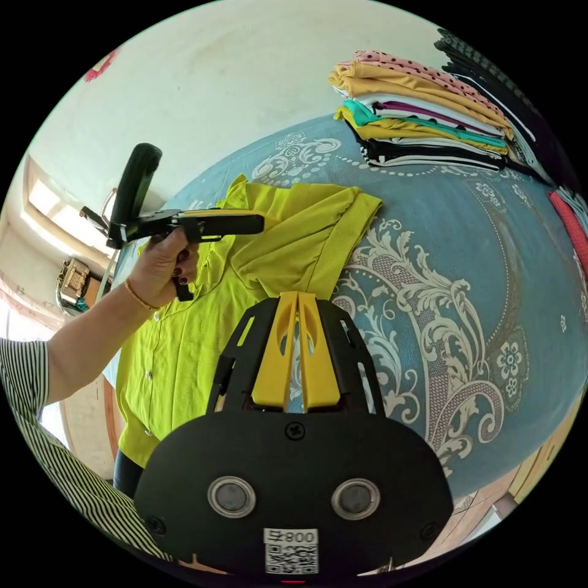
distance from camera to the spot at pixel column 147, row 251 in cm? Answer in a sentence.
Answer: Seen from the camera, the spot at pixel column 147, row 251 lies at a depth of 15.3 cm.
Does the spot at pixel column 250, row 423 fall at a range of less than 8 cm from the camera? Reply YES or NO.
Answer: YES.
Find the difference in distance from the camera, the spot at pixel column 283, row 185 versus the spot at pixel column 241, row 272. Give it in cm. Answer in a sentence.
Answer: The difference in camera distance, the spot at pixel column 283, row 185 minus the spot at pixel column 241, row 272, is 8.2 cm.
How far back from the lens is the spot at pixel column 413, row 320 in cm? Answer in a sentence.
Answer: From the viewpoint of this photo, the spot at pixel column 413, row 320 is 16.4 cm away.
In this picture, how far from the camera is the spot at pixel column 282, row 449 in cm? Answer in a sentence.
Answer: The depth of the spot at pixel column 282, row 449 is 3.9 cm.
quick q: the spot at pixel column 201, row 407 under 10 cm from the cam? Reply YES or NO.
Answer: NO.
